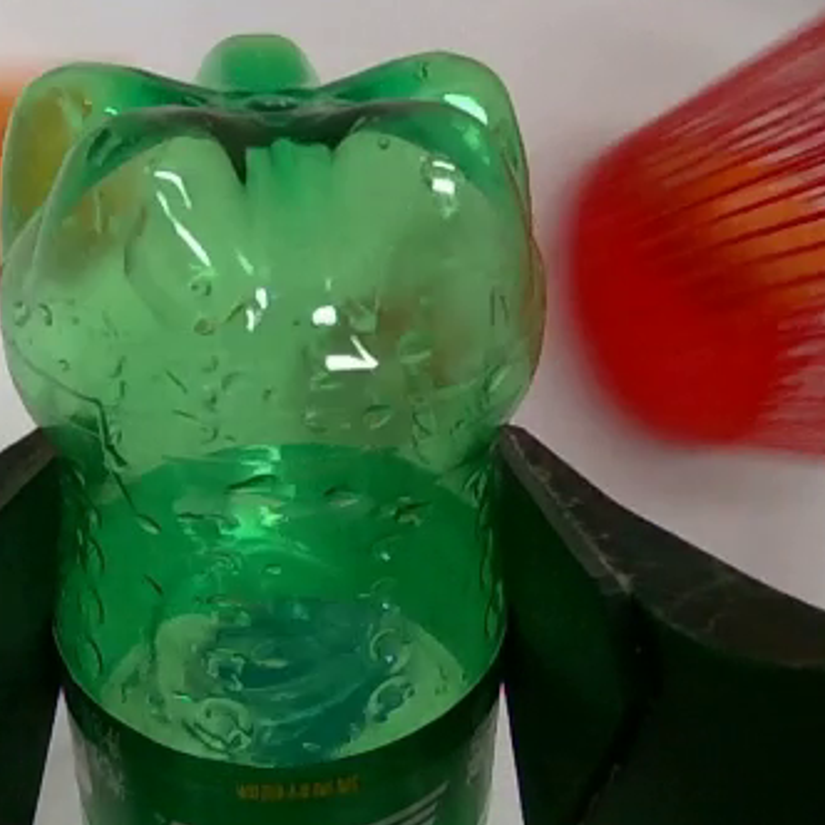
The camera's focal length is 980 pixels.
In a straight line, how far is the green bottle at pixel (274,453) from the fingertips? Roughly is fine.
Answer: 42 mm
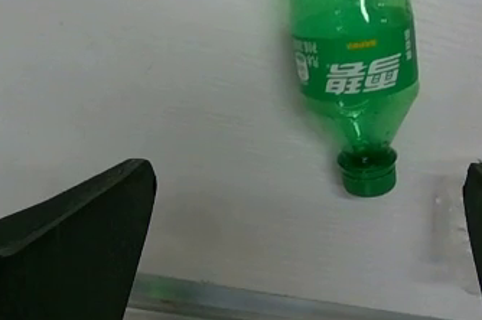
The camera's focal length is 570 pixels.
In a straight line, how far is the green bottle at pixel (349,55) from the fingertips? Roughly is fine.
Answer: 115 mm
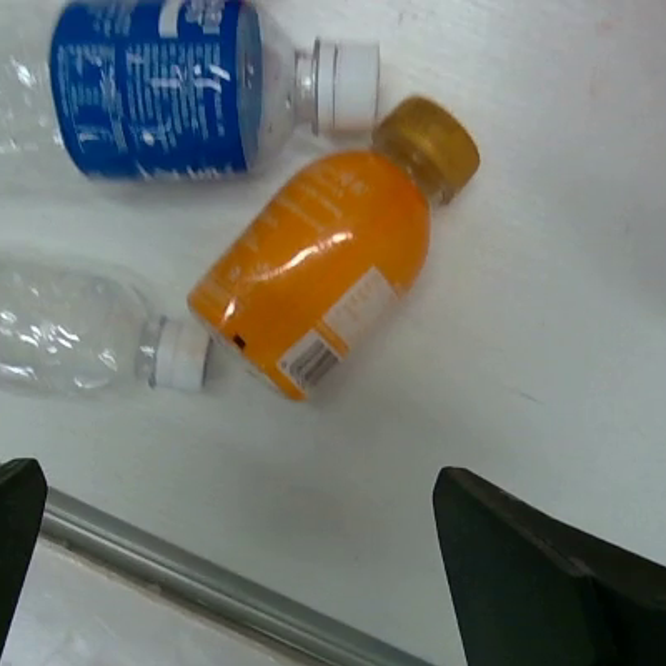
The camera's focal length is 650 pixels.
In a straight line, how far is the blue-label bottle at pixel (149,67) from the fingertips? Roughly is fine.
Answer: 152 mm
